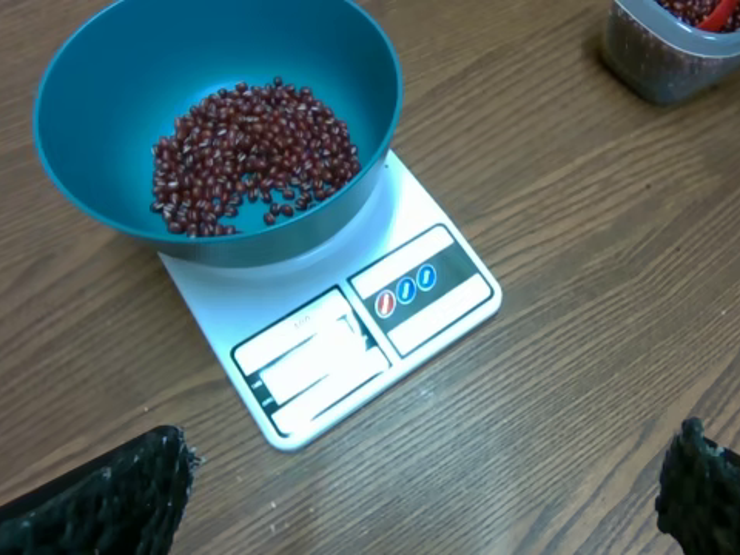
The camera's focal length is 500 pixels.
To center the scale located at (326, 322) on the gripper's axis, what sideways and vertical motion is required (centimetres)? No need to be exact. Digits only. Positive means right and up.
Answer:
(-6, -7)
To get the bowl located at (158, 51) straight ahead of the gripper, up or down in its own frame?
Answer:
up
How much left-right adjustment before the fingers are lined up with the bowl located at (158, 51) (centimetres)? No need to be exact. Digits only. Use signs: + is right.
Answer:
-15
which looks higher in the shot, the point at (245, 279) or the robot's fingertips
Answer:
the point at (245, 279)
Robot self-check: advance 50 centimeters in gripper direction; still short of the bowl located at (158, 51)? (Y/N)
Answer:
N
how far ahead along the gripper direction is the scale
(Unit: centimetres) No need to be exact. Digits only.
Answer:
16
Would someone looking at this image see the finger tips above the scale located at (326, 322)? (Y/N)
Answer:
N
